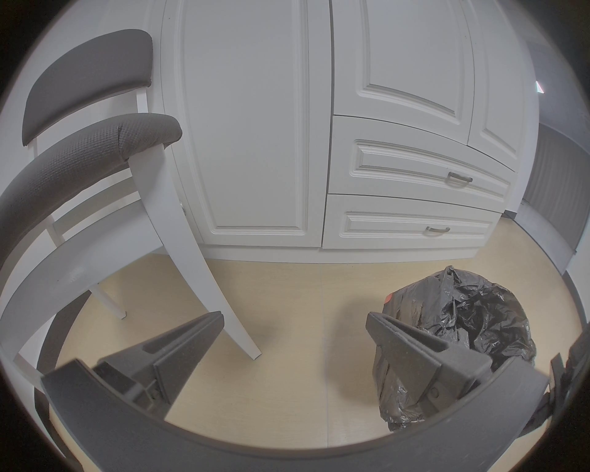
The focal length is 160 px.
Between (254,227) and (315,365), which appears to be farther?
(254,227)

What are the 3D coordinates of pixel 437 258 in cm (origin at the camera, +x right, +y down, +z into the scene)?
(58.9, 8.8, 51.6)

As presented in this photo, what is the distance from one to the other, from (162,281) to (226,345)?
36.8 cm

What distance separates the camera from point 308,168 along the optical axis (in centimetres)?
35.4

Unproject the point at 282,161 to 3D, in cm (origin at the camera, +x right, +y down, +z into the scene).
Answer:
(-2.8, -17.4, 34.5)

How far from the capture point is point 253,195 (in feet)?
1.314

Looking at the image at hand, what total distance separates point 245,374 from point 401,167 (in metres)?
0.609

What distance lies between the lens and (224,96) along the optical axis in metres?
0.255

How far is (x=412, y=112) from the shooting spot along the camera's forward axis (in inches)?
9.76

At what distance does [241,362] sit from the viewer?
301 mm

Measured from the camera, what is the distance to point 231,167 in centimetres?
35.7

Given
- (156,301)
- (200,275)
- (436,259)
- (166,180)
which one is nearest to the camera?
(166,180)

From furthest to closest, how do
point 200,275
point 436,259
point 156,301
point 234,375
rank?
point 436,259, point 156,301, point 234,375, point 200,275

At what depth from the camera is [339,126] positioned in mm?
289

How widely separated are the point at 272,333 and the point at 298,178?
0.390 metres

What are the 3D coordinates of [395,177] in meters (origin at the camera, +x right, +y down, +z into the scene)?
(0.253, -0.150, 0.348)

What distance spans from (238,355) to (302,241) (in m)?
0.354

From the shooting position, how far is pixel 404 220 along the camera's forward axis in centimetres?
42.1

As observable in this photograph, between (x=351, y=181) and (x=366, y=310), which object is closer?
(x=351, y=181)

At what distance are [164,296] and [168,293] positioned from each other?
0.015 meters

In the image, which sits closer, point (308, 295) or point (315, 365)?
point (315, 365)

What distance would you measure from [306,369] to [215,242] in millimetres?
456

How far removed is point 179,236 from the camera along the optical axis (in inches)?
4.30
